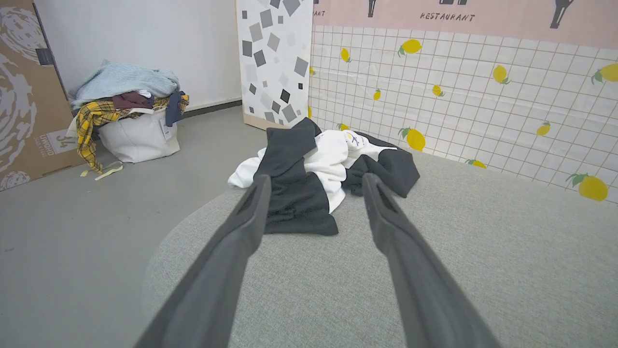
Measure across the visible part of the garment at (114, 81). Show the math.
True span ≈ 42.2 cm
Edge pixels: (79, 86), (173, 73)
Span in the image = sqrt((173 - 79)^2 + (86 - 73)^2) = 95 px
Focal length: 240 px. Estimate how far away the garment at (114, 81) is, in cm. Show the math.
Depth = focal length * true span / span in the image = 240 * 42.2 / 95 = 106.6 cm
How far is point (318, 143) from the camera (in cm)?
34.9
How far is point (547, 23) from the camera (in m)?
0.656
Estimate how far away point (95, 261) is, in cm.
66.7
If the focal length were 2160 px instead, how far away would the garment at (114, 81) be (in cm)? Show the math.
Depth = focal length * true span / span in the image = 2160 * 42.2 / 95 = 959.5 cm
